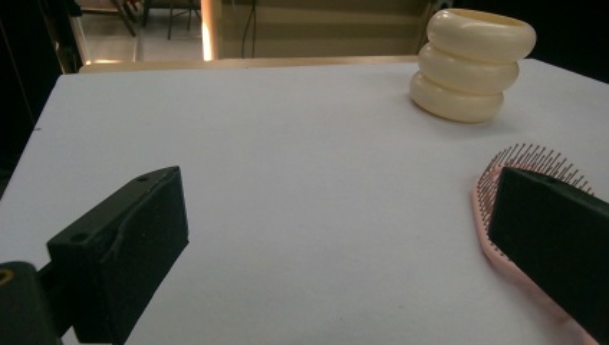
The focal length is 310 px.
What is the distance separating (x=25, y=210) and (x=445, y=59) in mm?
361

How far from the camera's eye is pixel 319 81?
1.299ft

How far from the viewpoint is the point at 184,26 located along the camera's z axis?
3061 millimetres

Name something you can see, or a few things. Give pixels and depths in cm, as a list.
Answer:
- cup (473,65): 30.6 cm

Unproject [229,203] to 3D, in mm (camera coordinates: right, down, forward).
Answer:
(-48, 20, 200)

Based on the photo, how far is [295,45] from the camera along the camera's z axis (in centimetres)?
155.7

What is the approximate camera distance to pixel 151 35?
9.160ft

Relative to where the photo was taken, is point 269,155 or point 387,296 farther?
point 269,155

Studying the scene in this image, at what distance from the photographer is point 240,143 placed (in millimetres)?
259

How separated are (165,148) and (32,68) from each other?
1.14 m

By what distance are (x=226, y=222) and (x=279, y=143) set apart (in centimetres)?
10.0

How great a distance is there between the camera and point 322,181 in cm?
23.0

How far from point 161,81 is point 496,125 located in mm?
375

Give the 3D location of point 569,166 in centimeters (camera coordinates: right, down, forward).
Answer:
(24.7, -0.6, 28.8)

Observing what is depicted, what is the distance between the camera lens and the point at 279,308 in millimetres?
148

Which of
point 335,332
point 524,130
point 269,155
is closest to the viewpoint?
point 335,332

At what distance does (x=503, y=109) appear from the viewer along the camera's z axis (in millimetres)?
391

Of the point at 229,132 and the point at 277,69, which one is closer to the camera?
the point at 229,132
